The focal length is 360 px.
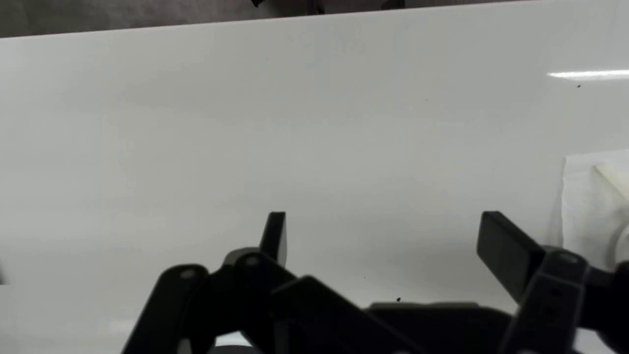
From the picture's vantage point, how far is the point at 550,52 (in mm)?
326

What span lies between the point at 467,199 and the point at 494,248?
0.856 feet

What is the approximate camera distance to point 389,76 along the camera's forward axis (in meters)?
0.346

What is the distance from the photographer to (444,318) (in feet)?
0.302

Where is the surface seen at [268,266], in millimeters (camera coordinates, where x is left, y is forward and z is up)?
(15, 113, -28)

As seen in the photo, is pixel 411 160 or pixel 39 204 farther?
pixel 39 204

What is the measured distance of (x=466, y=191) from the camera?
0.387 metres

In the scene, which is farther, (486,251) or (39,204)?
(39,204)

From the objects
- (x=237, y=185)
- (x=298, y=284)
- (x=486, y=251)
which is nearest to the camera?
(x=298, y=284)

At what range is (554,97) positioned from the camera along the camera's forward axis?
0.341m

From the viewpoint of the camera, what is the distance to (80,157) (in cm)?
41.2

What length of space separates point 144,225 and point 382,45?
1.126 ft

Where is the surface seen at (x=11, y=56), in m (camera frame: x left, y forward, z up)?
(0.313, 0.371, 0.126)

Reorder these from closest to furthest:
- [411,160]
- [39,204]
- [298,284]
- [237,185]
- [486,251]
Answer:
1. [298,284]
2. [486,251]
3. [411,160]
4. [237,185]
5. [39,204]

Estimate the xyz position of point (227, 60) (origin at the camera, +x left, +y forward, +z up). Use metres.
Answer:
(0.087, 0.353, 0.115)

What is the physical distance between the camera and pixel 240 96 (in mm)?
366

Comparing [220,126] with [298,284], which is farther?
[220,126]

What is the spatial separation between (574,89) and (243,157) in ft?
1.084

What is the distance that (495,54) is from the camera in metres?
0.330

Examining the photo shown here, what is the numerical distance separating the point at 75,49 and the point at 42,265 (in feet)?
0.974

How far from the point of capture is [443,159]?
14.76 inches

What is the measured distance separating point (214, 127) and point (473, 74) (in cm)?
26.3

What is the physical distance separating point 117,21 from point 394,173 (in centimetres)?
135.7
